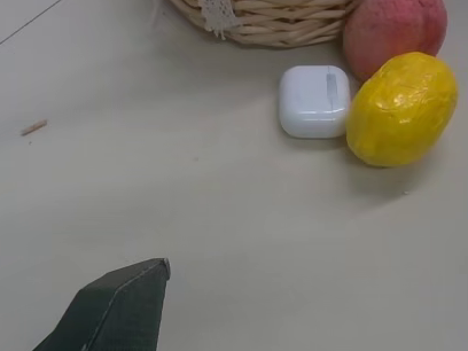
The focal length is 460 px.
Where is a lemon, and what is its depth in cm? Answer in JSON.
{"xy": [403, 108], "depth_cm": 23.4}
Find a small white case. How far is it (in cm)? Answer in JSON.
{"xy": [313, 91], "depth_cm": 27.9}
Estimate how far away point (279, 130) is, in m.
0.28
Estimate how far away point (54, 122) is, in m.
0.29
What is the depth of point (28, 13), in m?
0.35
